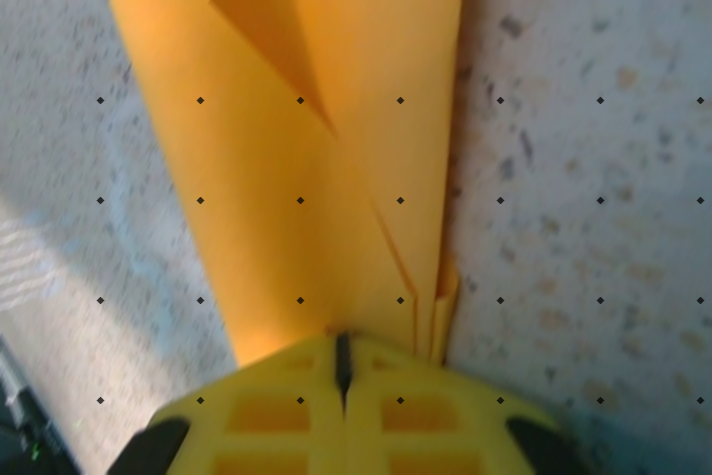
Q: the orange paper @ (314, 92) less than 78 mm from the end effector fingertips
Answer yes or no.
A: yes
